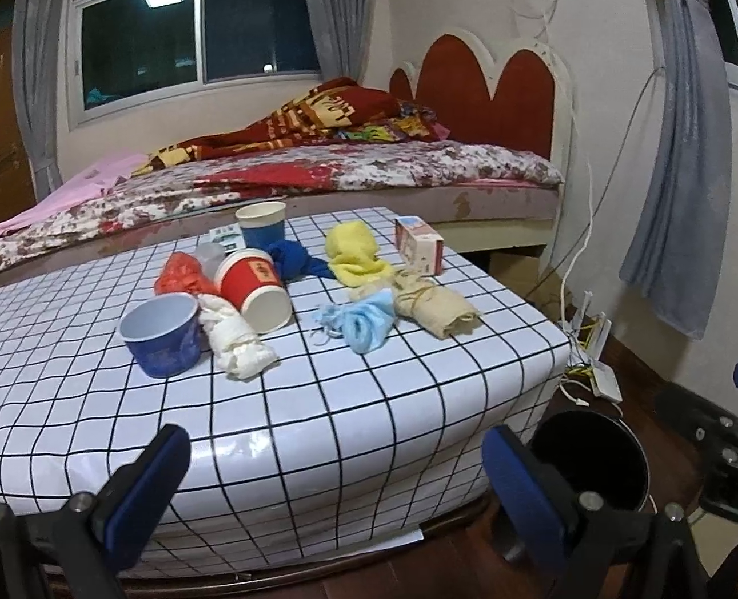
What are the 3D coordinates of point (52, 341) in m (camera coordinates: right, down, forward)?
(-0.409, 0.046, 0.313)

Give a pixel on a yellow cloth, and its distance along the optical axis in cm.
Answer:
[355, 254], 42.2 cm

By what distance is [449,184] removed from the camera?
86.8 centimetres

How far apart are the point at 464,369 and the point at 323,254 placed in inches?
11.87

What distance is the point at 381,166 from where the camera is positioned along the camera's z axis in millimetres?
813

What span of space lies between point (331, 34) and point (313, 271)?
2.014 meters

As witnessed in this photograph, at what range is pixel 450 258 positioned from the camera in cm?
49.7

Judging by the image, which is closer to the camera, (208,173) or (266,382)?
(266,382)

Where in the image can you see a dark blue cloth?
[292,262]

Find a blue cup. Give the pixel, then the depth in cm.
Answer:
(163,334), 25.5 cm

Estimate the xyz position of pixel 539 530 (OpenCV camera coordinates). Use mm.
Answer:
(45, 56, 66)

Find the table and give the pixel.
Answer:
(286, 422)

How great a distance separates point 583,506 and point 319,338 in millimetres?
290

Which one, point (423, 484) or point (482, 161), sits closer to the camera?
point (423, 484)

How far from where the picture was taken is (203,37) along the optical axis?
1512mm

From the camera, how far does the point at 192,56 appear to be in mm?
1552

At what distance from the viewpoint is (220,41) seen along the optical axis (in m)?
1.578

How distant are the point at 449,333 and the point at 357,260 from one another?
0.492 feet

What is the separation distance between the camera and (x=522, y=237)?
1.066 m

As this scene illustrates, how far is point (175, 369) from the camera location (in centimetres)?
27.8

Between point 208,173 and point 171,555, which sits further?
point 208,173

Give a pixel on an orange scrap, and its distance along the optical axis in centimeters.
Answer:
(180, 277), 34.2 centimeters

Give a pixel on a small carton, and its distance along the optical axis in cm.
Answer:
[419,245], 42.2 cm
